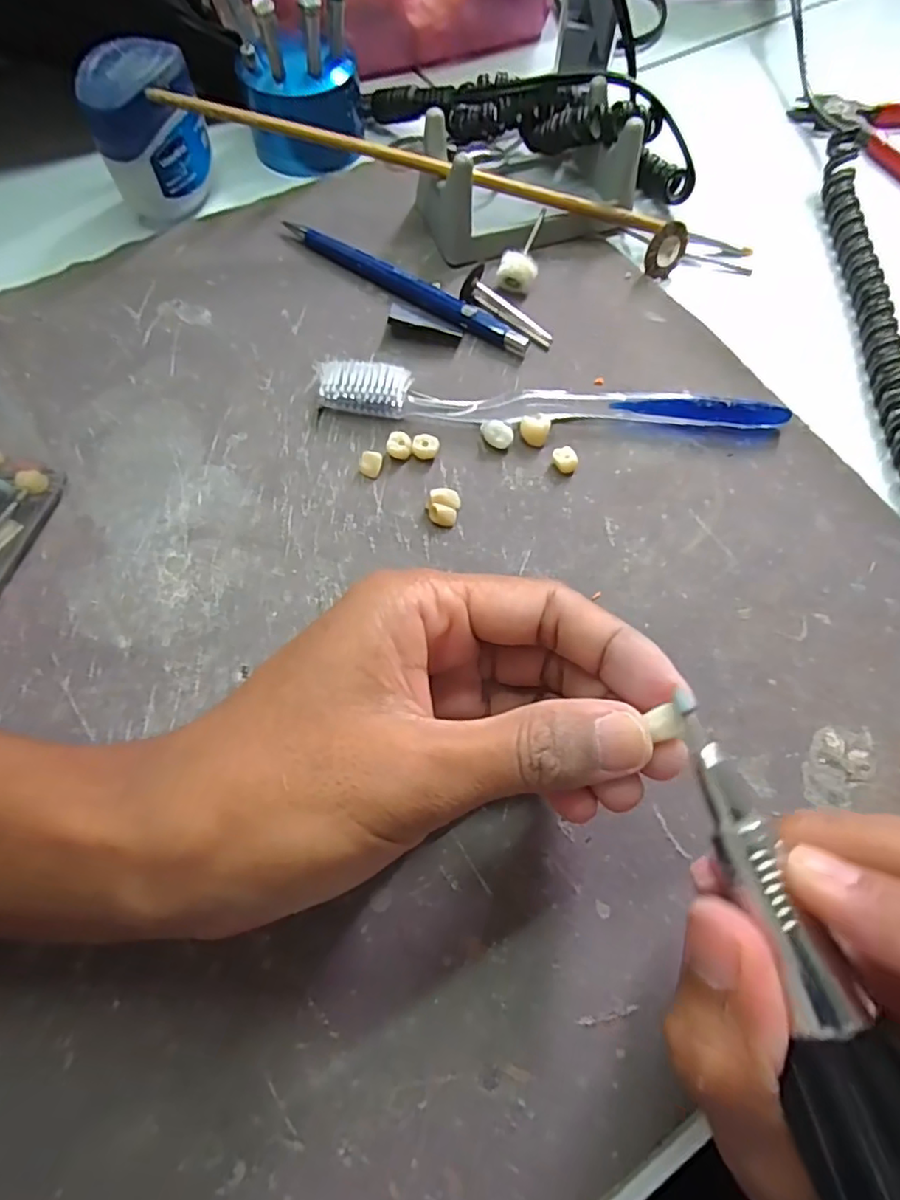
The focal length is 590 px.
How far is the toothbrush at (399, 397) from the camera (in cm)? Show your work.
Edges: (318, 385), (778, 430)
Real size across the view ≈ 18.7 cm
Size in the image = √((778 - 318)² + (430 - 385)²) = 462 px
Depth = focal length × real size / size in the image = 590 × 18.7 / 462 = 23.9 cm
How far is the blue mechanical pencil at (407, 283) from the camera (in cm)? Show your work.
Edges: (285, 225), (526, 349)
Real size across the view ≈ 12.4 cm
Size in the image = √((526 - 285)² + (349 - 225)²) = 271 px
Depth = focal length × real size / size in the image = 590 × 12.4 / 271 = 27.0 cm
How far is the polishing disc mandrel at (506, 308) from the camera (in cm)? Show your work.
Edges: (470, 272), (547, 351)
Real size across the view ≈ 4.9 cm
Size in the image = √((547 - 470)² + (351 - 272)²) = 110 px
Depth = focal length × real size / size in the image = 590 × 4.9 / 110 = 26.3 cm
